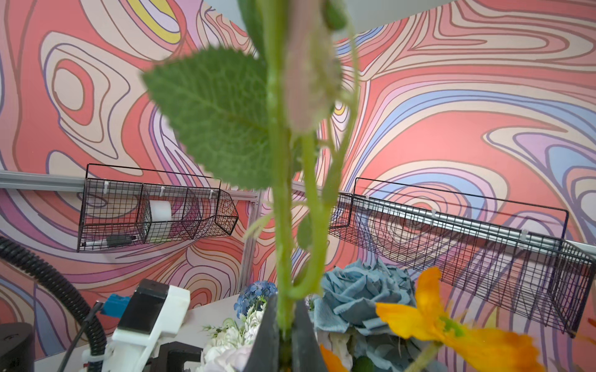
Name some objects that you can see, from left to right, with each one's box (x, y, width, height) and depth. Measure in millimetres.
black wire basket: [77, 164, 161, 88], 561 mm
white tape roll: [146, 200, 26, 43], 499 mm
blue artificial rose: [314, 260, 101, 75], 192 mm
black wire basket: [330, 178, 266, 159], 463 mm

